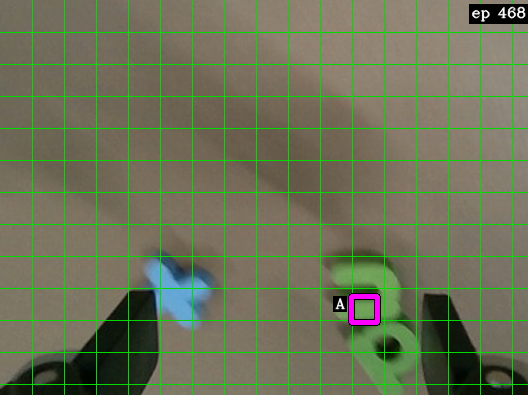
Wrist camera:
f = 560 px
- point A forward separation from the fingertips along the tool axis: 44 mm
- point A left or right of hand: right
